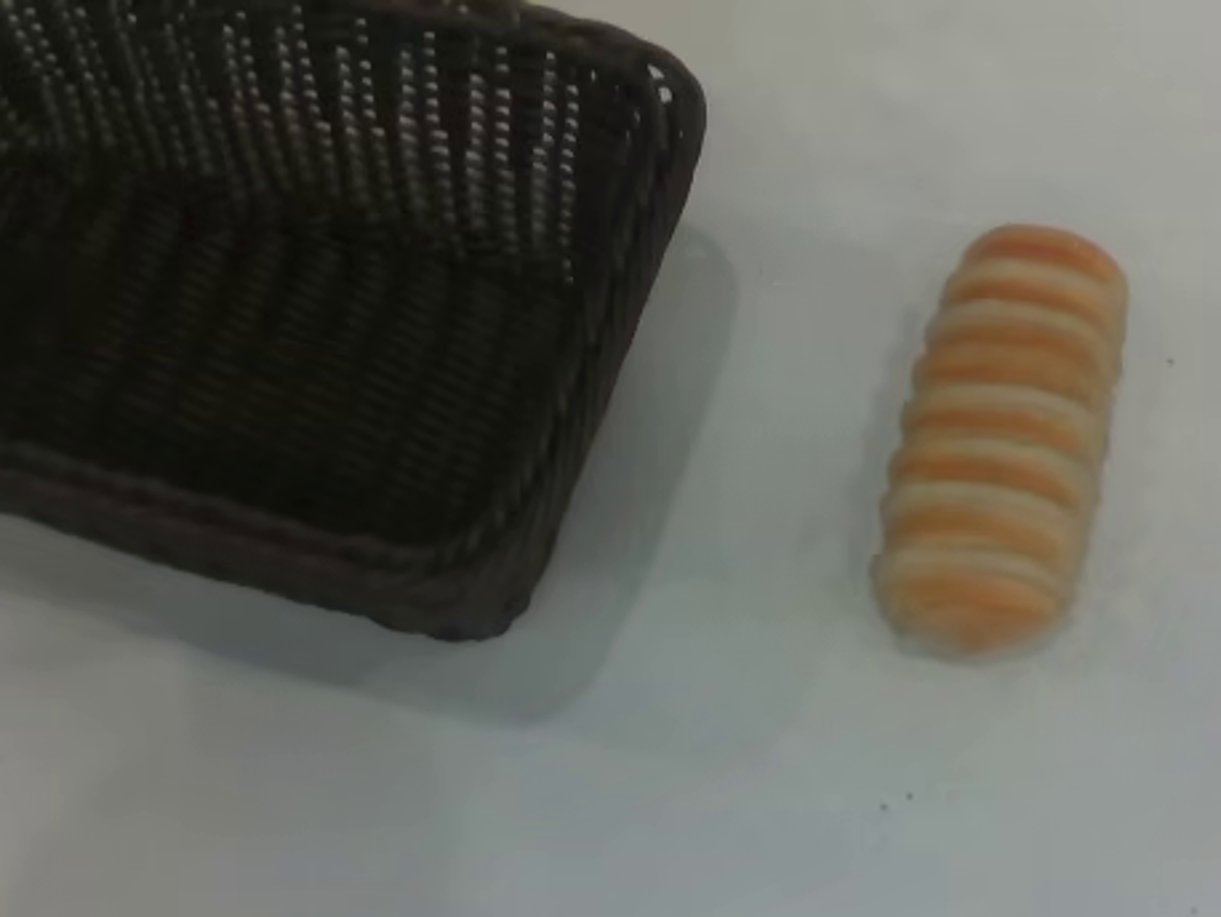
Question: Is the bread at column 1001, row 435 more than 100 mm in width? Answer in JSON.
Answer: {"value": false}

Question: Give me a length estimate for the bread at column 1001, row 435. I need it in mm. No need to be exact. Answer in JSON.
Answer: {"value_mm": 141}

Question: From the camera, how far is the basket at column 238, row 265? I need it in mm. No need to be exact. Answer in JSON.
Answer: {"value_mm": 576}

Question: How far back from the lens is the bread at column 1001, row 435? I need it in mm. No need to be exact. Answer in JSON.
Answer: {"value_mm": 491}

